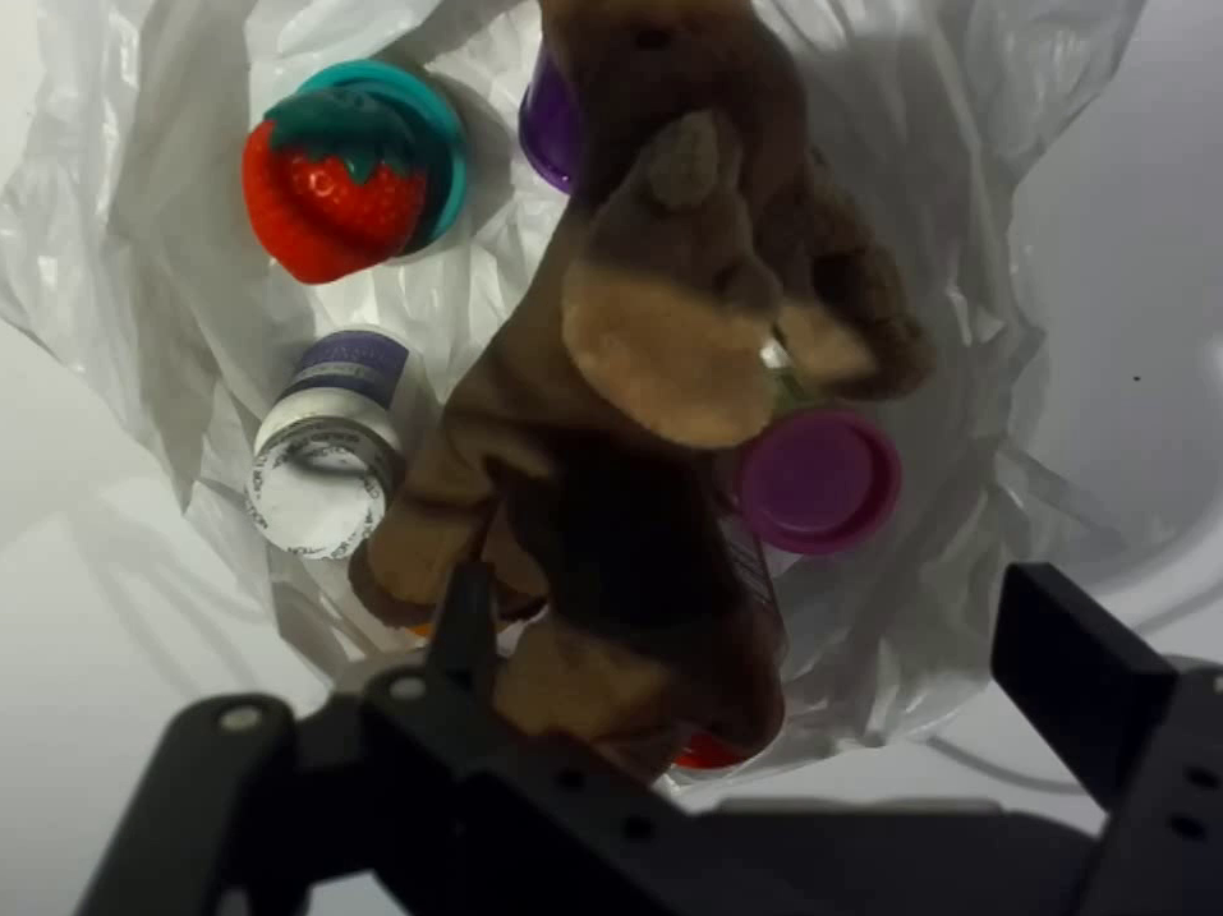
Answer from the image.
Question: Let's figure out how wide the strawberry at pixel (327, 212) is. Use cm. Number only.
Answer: 4.1

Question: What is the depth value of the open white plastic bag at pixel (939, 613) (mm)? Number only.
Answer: 293

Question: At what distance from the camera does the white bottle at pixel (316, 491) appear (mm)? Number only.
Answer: 261

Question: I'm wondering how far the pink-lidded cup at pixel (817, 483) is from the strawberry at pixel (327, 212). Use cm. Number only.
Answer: 16.9

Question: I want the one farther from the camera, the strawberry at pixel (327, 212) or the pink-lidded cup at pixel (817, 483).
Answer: pink-lidded cup

